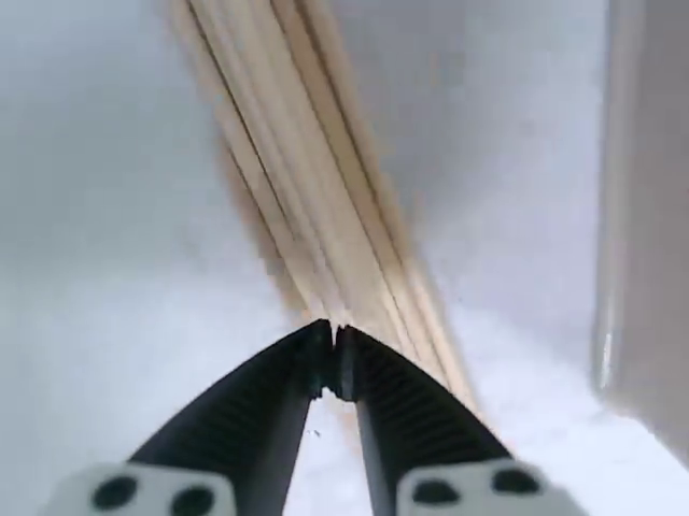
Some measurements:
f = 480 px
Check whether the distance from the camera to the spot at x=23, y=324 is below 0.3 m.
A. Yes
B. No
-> A. Yes
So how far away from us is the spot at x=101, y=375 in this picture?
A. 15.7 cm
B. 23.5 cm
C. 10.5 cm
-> A. 15.7 cm
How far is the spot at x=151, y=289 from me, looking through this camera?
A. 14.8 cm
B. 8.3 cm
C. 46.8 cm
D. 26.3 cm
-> A. 14.8 cm
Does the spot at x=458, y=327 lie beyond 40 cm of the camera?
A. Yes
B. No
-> B. No
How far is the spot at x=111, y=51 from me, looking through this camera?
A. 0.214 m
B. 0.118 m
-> B. 0.118 m
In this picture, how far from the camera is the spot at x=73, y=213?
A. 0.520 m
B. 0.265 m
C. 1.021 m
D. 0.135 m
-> D. 0.135 m
